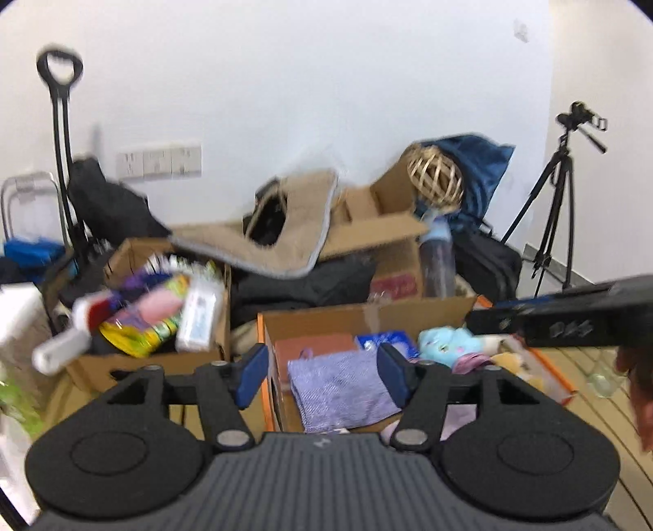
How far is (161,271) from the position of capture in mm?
482

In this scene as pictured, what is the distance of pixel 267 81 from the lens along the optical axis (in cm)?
69.9

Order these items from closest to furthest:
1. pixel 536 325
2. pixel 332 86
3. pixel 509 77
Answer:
pixel 536 325
pixel 332 86
pixel 509 77

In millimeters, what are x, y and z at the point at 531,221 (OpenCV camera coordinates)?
(957, -242, 1153)

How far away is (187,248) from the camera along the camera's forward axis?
489 millimetres

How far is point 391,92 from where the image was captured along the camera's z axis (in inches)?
31.11

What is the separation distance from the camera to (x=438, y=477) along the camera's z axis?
0.046m

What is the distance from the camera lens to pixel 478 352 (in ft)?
1.162

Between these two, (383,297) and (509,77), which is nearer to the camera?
(383,297)

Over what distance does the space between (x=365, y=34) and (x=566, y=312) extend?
92.3cm

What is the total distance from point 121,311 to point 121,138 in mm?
618

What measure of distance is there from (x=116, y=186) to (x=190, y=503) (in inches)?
28.67

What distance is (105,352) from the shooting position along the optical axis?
28.0 centimetres

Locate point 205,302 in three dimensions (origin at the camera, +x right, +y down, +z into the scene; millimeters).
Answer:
(-128, 31, 314)

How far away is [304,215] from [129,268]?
1.124 ft

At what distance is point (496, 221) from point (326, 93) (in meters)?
0.851

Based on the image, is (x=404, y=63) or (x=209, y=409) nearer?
(x=209, y=409)

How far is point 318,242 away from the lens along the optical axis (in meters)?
0.491

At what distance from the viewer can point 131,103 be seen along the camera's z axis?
0.615 m

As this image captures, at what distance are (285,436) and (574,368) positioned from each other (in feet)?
1.765

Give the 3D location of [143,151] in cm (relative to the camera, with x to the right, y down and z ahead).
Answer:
(-50.4, -34.1, 69.1)

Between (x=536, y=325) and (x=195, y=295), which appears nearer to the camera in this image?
(x=536, y=325)

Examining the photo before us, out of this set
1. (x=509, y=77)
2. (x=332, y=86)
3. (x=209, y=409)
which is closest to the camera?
(x=209, y=409)
